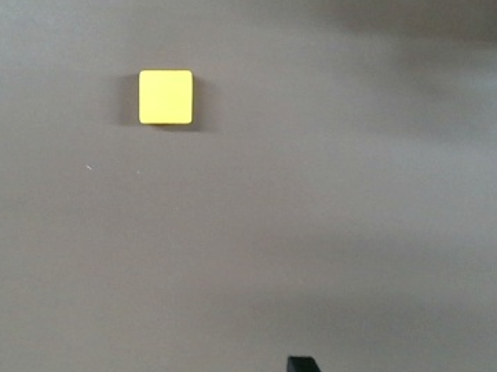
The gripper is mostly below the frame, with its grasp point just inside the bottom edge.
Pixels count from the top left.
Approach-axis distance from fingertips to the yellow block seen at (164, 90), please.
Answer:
0.361 m
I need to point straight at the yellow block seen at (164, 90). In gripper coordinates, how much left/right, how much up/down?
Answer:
right: 0.009 m / up: 0.100 m
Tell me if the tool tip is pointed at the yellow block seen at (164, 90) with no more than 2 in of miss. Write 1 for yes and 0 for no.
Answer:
0
